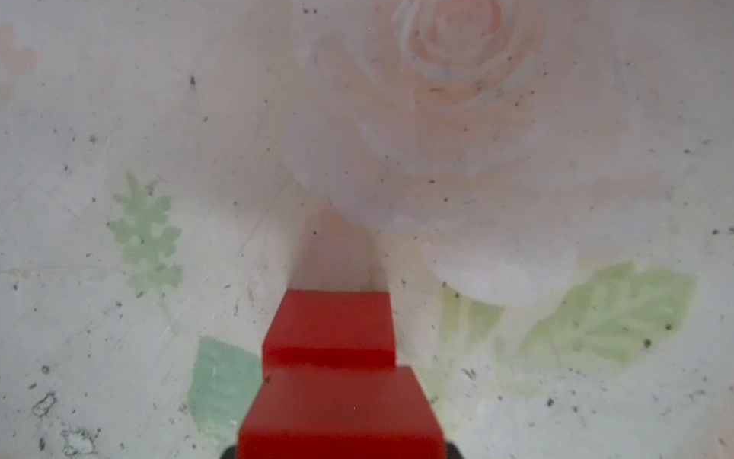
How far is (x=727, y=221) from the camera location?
0.517ft

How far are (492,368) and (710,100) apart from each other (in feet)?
0.320

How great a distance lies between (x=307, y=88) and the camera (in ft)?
0.492

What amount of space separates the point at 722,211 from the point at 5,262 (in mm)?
221

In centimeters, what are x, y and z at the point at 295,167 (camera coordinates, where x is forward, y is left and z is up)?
(15.4, 2.2, 1.8)

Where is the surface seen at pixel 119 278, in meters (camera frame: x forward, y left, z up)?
(0.161, 0.079, -0.014)

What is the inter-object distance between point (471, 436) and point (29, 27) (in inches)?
7.13

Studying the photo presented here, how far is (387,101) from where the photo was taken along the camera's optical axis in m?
0.151

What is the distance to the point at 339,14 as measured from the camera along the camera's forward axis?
146 mm

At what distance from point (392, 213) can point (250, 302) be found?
0.052 m

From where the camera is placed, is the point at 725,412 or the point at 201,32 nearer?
the point at 201,32

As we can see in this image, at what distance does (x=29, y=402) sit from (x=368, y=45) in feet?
0.503

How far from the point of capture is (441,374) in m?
0.166

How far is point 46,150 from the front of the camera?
15.3cm

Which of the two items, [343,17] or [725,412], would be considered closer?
[343,17]

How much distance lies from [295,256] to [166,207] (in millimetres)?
43

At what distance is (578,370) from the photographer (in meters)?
0.166

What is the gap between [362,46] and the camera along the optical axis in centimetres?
14.8

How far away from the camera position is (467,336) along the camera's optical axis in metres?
0.164

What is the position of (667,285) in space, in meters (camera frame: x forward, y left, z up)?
(0.161, -0.090, -0.015)
